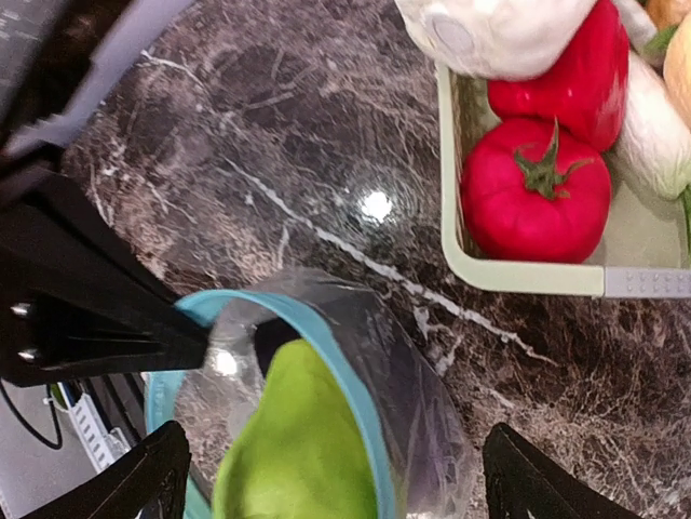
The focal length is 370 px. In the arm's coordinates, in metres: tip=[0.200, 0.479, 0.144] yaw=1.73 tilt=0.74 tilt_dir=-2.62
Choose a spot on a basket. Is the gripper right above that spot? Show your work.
Basket: at (639, 260)
Going straight down, the gripper lands at: (338, 446)
Error right in the picture ≈ 0.155 m
Error up in the picture ≈ 0.069 m
Picture right, in the arm's axes = (cos(yaw), sin(yaw)) = (cos(1.73), sin(1.73)) = (-0.159, 0.987)
Picture up, in the arm's axes = (-sin(yaw), cos(yaw)) = (-0.987, -0.159)
Move = error right × picture right + error up × picture up = 0.155 × (-0.159, 0.987) + 0.069 × (-0.987, -0.159) = (-0.093, 0.142) m
New position = tip + move = (0.200, 0.479) + (-0.093, 0.142) = (0.107, 0.621) m
Length of the move = √((-0.093)² + 0.142²) = 0.170 m
Lined up (within 0.02 m)? 0.170 ≥ 0.02, so no
